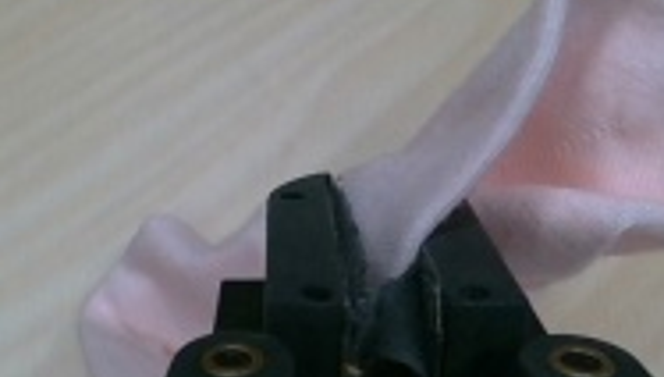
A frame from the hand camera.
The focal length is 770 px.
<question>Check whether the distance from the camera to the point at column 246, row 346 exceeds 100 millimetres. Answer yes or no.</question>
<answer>no</answer>
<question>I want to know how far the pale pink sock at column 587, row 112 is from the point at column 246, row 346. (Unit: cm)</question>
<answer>7 centimetres</answer>
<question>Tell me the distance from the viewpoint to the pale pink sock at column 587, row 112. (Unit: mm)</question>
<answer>121 millimetres</answer>
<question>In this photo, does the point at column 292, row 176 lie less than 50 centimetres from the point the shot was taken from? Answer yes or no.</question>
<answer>yes</answer>
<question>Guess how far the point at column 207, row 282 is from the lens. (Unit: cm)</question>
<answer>16 centimetres</answer>
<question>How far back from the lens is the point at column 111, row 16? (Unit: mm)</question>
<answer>205 millimetres</answer>
